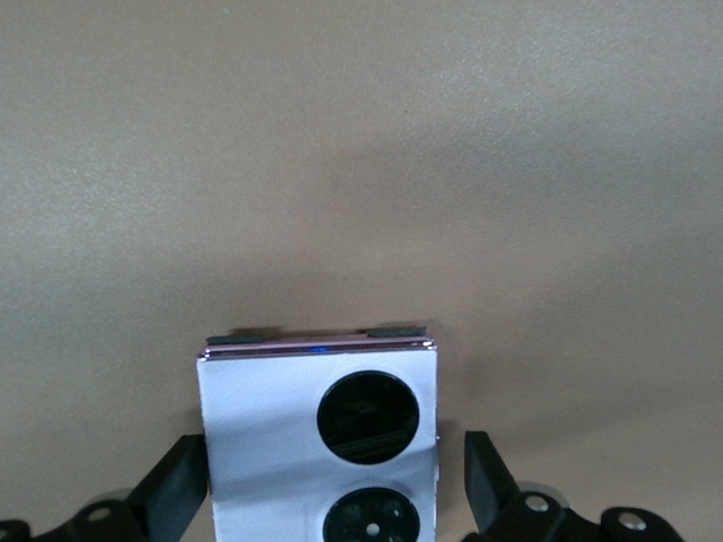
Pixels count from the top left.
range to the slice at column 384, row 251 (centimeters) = No slice in view
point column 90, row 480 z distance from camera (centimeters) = 14.8
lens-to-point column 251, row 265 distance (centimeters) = 13.9
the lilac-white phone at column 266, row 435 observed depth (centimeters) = 13.7
